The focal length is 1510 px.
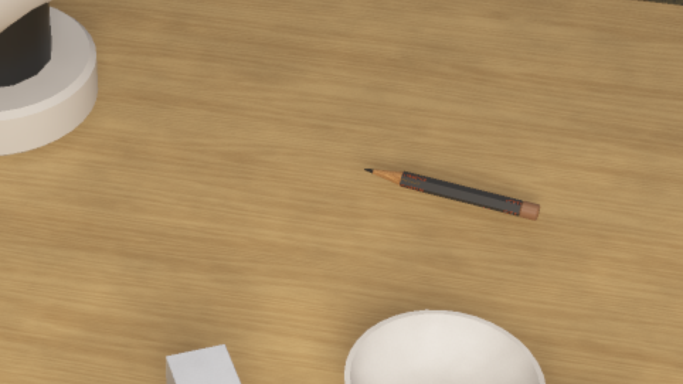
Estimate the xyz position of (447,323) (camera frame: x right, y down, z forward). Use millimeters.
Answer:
(57, 72, 825)

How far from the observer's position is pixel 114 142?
95.8 cm

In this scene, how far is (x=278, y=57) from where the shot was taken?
104.0cm

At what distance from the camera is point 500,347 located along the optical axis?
0.817 metres

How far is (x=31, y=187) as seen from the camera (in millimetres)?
919

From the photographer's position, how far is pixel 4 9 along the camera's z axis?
88.0cm

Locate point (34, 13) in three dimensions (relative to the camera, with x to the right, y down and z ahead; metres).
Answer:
(-0.189, -0.111, 0.923)

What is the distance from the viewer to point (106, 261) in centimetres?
87.4

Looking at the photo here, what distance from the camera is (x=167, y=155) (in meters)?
0.952

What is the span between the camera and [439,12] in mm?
1095

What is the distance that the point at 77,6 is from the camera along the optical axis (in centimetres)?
107.3
